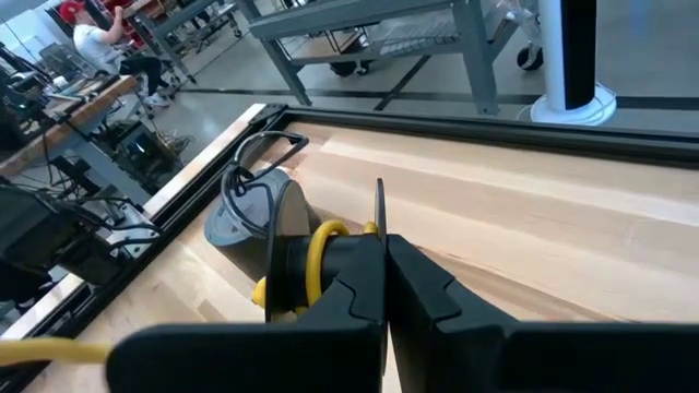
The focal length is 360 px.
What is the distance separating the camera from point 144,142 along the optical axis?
2.262m

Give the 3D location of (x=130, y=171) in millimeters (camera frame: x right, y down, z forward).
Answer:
(-1304, -132, 2111)

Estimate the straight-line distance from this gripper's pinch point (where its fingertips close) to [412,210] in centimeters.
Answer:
26.4

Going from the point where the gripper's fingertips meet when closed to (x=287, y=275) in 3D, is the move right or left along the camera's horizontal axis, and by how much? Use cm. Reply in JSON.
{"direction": "left", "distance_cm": 3.0}

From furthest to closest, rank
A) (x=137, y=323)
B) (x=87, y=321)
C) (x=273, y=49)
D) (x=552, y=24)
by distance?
(x=273, y=49)
(x=552, y=24)
(x=87, y=321)
(x=137, y=323)

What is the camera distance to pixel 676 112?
126.8 cm

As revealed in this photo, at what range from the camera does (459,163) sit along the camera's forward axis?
1.257ft

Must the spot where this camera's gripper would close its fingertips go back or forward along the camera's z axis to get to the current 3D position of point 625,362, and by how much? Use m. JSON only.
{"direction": "back", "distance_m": 0.075}

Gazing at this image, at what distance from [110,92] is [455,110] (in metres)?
1.652

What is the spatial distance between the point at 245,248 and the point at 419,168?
8.21 inches

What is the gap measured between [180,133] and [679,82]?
3.403 metres

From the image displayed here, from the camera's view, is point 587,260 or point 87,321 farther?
point 87,321

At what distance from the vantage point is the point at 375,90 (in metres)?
2.280

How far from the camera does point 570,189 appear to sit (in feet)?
0.994

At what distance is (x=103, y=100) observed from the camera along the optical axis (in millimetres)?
1628

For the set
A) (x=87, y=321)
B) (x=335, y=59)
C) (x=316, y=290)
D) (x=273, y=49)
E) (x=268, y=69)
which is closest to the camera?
(x=316, y=290)

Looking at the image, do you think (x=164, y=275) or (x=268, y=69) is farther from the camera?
(x=268, y=69)

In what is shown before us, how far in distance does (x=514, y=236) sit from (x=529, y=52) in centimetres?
173.7

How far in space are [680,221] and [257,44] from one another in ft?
15.380

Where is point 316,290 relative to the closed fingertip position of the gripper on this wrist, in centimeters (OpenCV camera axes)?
(-2.1, 1.2, 0.2)

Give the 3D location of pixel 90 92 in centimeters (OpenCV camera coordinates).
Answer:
(-126.4, -49.8, 172.0)

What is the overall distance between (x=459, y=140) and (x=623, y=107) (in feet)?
4.601

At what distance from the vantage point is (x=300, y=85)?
2.069 m

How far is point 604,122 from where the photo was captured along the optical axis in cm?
136.8

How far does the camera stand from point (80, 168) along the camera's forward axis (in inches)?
70.05

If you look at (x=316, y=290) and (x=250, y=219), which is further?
(x=250, y=219)

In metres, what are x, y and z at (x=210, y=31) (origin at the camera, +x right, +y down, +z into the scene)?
(-1.872, -2.216, 4.788)
